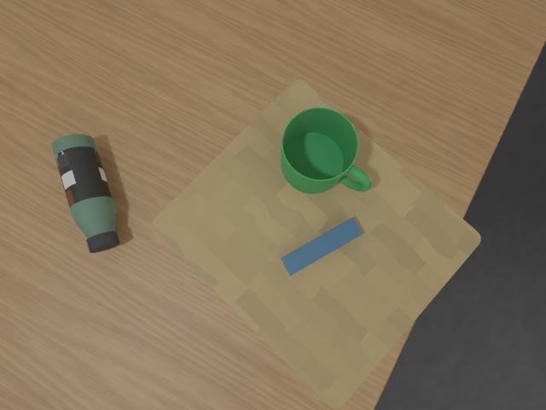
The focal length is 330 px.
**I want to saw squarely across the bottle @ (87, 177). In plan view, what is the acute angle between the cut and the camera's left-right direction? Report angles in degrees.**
21

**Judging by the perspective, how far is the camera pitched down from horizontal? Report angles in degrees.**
81

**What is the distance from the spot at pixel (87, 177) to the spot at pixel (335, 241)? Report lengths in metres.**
0.27

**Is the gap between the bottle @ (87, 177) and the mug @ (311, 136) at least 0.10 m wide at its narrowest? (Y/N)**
Y.

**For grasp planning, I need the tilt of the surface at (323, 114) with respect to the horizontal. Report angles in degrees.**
90

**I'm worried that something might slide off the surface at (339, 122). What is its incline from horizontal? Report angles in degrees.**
90

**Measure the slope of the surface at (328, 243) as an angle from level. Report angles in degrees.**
0

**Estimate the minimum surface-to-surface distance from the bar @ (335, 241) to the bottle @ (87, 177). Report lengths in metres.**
0.17

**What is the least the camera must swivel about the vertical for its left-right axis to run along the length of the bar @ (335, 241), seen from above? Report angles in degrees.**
29

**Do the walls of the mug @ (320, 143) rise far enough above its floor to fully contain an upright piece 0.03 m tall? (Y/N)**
Y.

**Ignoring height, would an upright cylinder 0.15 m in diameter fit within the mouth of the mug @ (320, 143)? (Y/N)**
N.

